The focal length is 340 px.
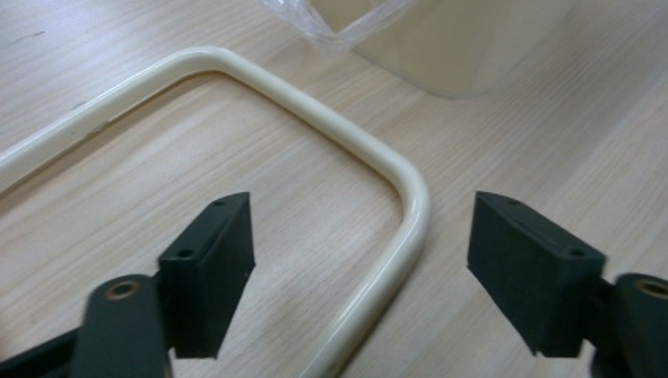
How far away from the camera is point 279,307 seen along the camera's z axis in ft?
0.415

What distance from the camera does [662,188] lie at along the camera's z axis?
150 millimetres

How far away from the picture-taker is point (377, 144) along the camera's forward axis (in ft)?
0.493

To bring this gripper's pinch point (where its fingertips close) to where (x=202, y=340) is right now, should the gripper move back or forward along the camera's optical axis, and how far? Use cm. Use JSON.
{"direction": "back", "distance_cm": 4.9}

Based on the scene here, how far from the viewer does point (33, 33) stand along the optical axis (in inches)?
8.52

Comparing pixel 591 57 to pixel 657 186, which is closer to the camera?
pixel 657 186

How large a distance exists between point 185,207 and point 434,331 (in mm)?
113

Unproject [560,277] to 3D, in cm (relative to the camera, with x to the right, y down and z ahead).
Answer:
(4.4, 1.7, 6.6)

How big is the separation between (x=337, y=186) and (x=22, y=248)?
134mm

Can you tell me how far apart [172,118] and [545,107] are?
0.193 meters

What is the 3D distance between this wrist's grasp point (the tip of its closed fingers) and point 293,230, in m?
0.040

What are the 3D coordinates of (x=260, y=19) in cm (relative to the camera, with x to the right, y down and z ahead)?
(-4.7, -11.0, 22.0)

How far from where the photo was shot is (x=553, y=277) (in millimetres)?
67

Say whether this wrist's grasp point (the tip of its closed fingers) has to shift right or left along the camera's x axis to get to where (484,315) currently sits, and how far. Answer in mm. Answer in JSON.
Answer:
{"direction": "right", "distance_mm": 45}

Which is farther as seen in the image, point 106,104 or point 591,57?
point 591,57

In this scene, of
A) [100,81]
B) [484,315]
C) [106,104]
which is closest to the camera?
[484,315]

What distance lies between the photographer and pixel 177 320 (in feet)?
0.210

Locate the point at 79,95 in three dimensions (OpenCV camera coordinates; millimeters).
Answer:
(-140, -52, 187)

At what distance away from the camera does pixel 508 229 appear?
0.082 meters

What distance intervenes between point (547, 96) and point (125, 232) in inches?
8.46

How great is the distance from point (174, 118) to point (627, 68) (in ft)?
0.818

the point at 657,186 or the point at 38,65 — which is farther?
the point at 38,65

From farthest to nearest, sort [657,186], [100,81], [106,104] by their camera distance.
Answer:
[100,81], [106,104], [657,186]

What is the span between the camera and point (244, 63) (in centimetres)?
18.0

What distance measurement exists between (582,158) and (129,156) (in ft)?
0.705

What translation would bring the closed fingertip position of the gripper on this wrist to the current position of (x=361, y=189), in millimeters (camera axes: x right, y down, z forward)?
(3, -7, 39)

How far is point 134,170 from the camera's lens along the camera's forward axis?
0.160 m
